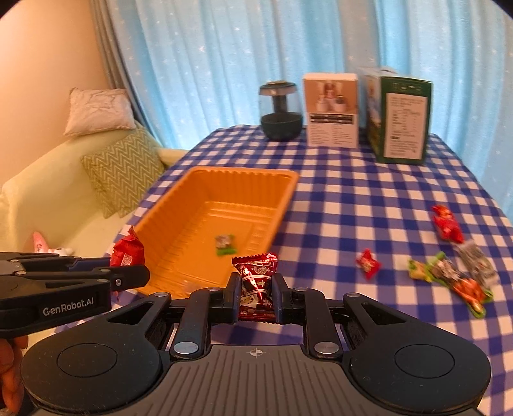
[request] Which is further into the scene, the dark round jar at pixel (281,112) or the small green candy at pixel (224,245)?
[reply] The dark round jar lies farther out.
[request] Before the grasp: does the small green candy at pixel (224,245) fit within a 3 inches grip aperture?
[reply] Yes.
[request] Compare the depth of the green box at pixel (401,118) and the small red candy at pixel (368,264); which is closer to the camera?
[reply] The small red candy is the nearer one.
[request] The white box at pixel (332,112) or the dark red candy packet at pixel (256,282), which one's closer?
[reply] The dark red candy packet is closest.
